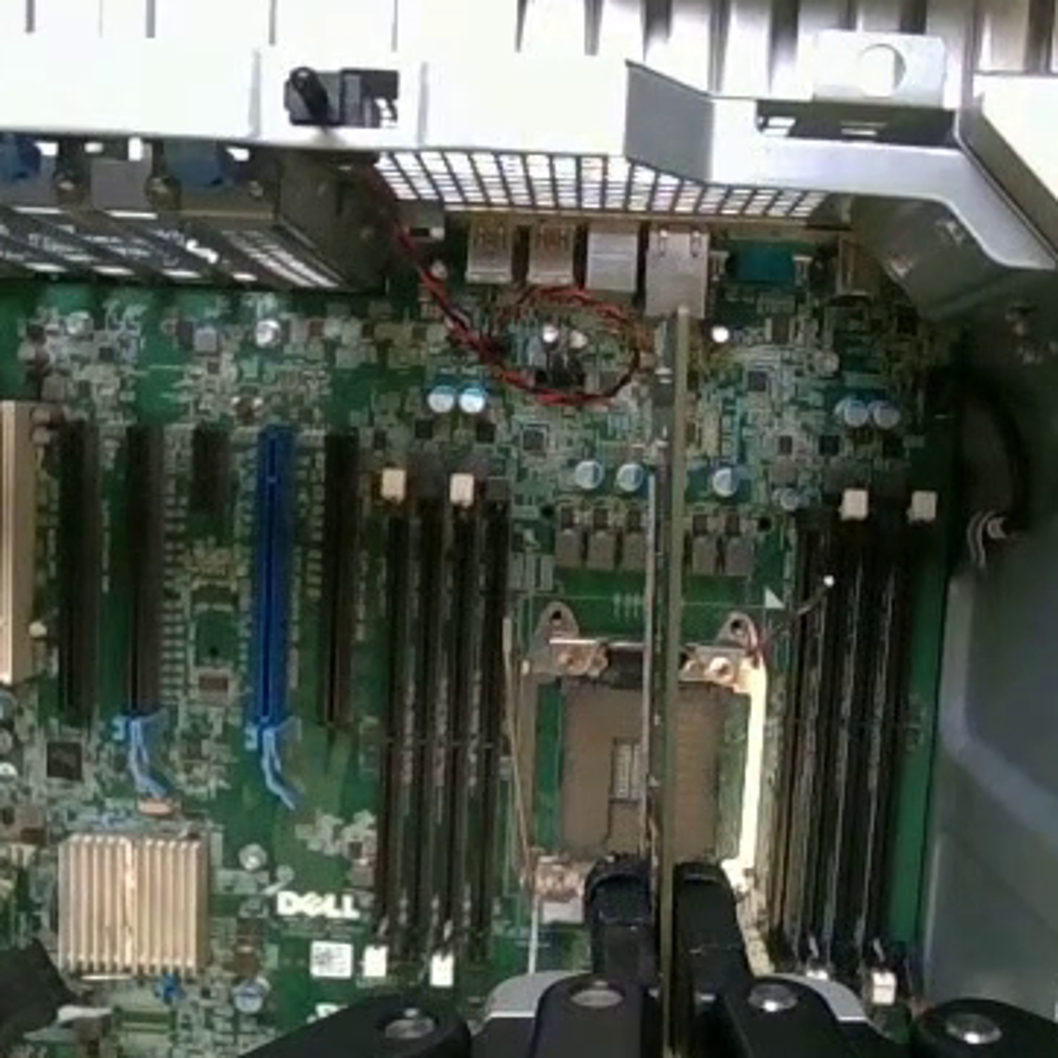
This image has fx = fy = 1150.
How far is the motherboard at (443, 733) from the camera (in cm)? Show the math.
Physical size: about 22.5 cm
Endpoints: (412, 288), (463, 1002)
Apparent size = sqrt((463 - 412)^2 + (1002 - 288)^2) = 716 px
Distance = focal length * physical size / apparent size = 1150 * 22.5 / 716 = 36.1 cm
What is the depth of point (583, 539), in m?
0.354
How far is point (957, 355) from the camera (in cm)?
35.0
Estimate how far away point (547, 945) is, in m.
0.367
